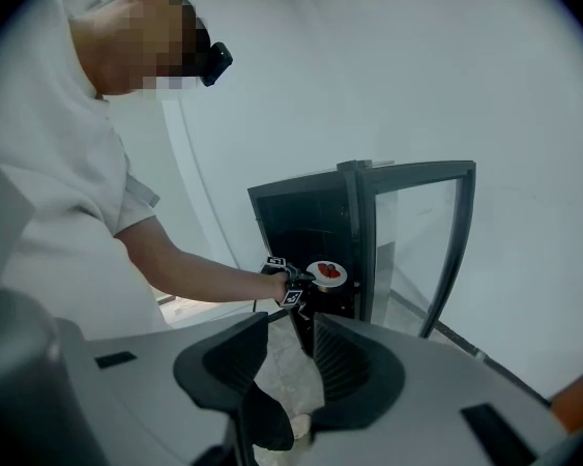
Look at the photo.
additional distance point (303,187) beyond point (360,270) = 2.7 inches
range to point (264,208) = 20.3 inches
the plate at (327,274) distance from viewpoint = 22.3 inches
point (373,215) z-depth = 9.4 inches
